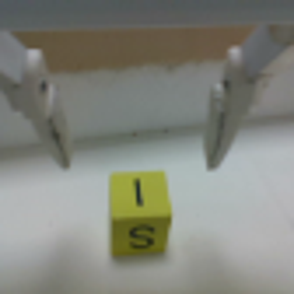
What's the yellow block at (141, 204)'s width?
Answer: 30 mm.
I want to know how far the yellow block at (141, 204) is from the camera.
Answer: 201 mm.
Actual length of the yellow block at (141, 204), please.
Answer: 43 mm.
